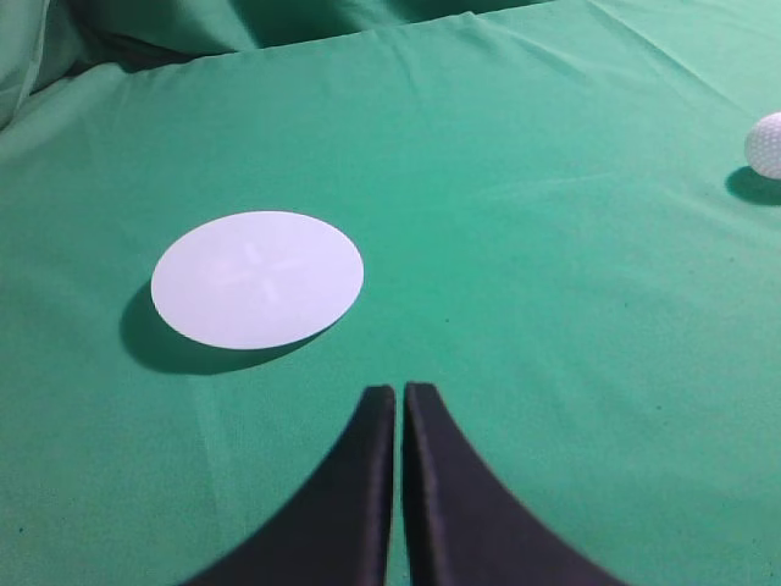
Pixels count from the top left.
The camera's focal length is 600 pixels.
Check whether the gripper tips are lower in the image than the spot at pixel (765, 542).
no

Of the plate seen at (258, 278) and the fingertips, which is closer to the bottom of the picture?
the fingertips

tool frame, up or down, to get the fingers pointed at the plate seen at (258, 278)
down

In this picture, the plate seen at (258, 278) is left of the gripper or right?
left

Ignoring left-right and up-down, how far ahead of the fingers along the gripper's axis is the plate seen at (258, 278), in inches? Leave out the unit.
8.5

